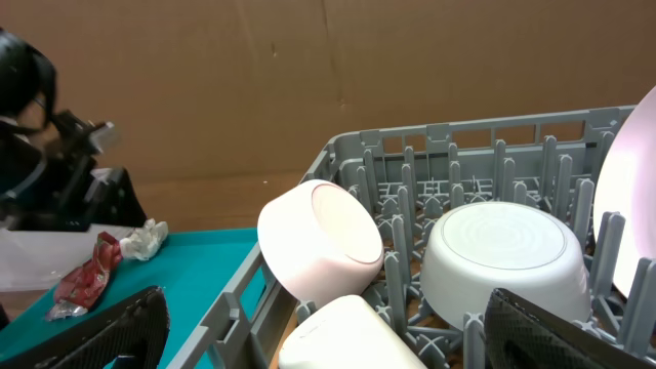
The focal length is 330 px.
How far ahead, along the approach direction, is the bowl seen at (x=502, y=246) from the gripper fingers?
A: 0.117 metres
B: 0.070 metres
A

Is the bowl seen at (x=502, y=246) leftwards compared to the claw?
A: Yes
B: No
B

